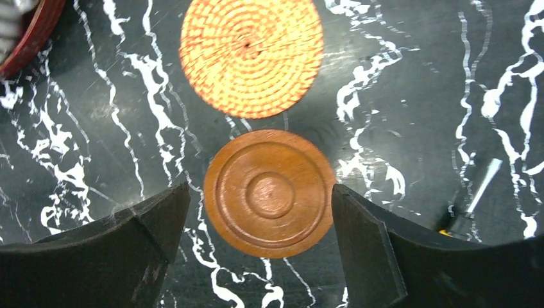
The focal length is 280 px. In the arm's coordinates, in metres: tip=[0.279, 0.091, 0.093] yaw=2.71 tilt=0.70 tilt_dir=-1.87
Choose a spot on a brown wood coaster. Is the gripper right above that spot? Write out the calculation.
Brown wood coaster: pixel (269, 182)
Spot straight below the gripper: (272, 162)
Gap right in the picture ~ -0.003 m
Gap up in the picture ~ -0.017 m
Picture right, in the arm's axes = (cos(yaw), sin(yaw)) = (cos(2.71), sin(2.71)) = (-0.908, 0.418)
Picture up, in the arm's axes = (-sin(yaw), cos(yaw)) = (-0.418, -0.908)
Move = gap right * picture right + gap up * picture up = -0.003 * (-0.908, 0.418) + (-0.017) * (-0.418, -0.908) = (0.010, 0.014) m
Target = tip + move = (0.279, 0.091) + (0.010, 0.014) = (0.289, 0.105) m
Distance to move = sqrt(0.010**2 + 0.014**2) = 0.017 m
Lined up (within 0.02 m)? 0.017 < 0.02, so yes
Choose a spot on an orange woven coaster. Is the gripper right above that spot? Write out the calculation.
Orange woven coaster: pixel (252, 47)
Spot straight below the gripper: (272, 162)
Gap right in the picture ~ -0.014 m
Gap up in the picture ~ 0.087 m
Picture right, in the arm's axes = (cos(yaw), sin(yaw)) = (cos(2.71), sin(2.71)) = (-0.908, 0.418)
Picture up, in the arm's axes = (-sin(yaw), cos(yaw)) = (-0.418, -0.908)
Move = gap right * picture right + gap up * picture up = -0.014 * (-0.908, 0.418) + 0.087 * (-0.418, -0.908) = (-0.024, -0.085) m
Target = tip + move = (0.279, 0.091) + (-0.024, -0.085) = (0.255, 0.006) m
Distance to move = sqrt((-0.024)**2 + (-0.085)**2) = 0.088 m
Lined up (within 0.02 m)? 0.088 >= 0.02, so no
